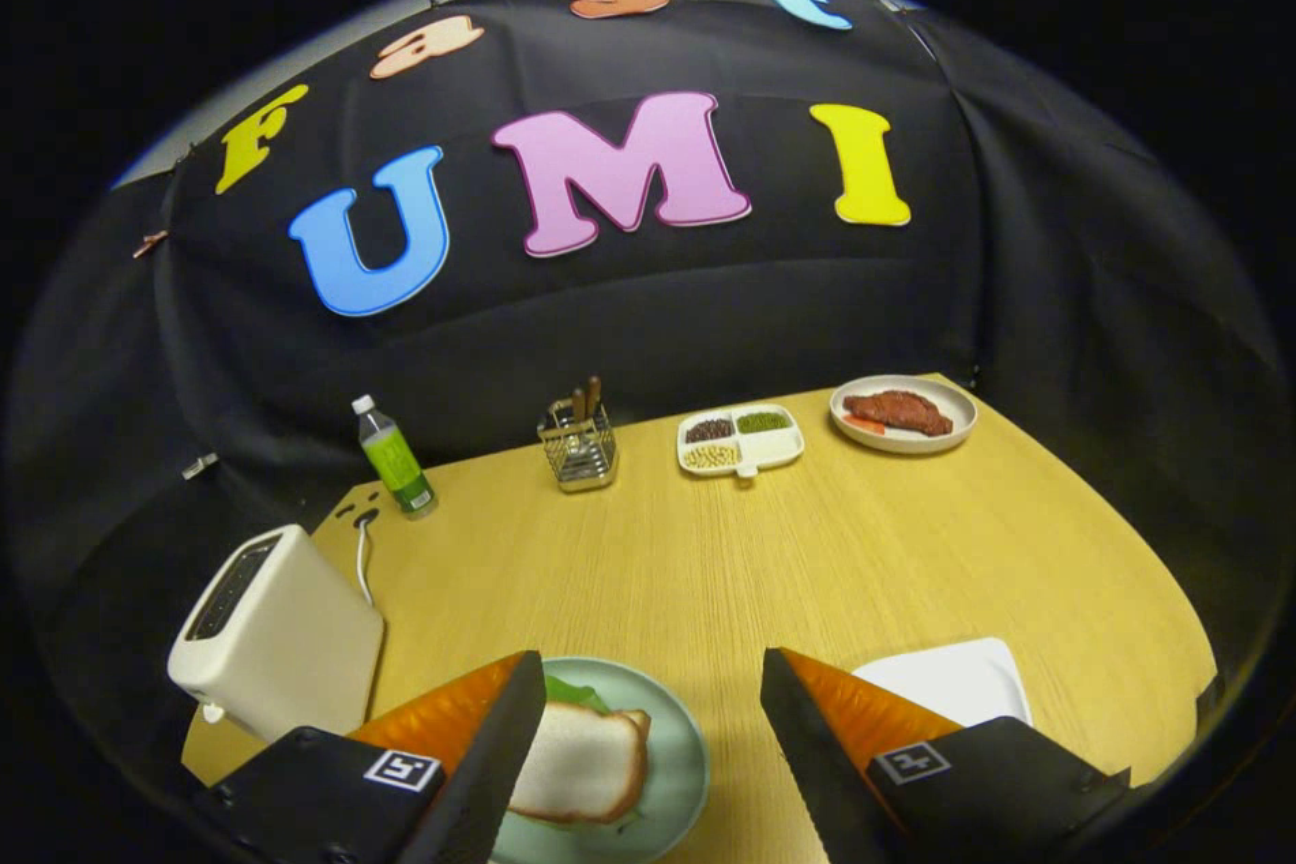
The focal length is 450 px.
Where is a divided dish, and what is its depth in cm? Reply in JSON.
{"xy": [740, 442], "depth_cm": 53.0}
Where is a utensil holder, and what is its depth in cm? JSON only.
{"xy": [578, 446], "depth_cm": 55.2}
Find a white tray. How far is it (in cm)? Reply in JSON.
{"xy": [953, 680], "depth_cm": 21.9}
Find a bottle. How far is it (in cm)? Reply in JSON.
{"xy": [397, 457], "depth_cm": 56.8}
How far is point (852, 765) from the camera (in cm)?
7.2
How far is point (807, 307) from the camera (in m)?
0.629
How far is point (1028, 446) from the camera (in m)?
0.383
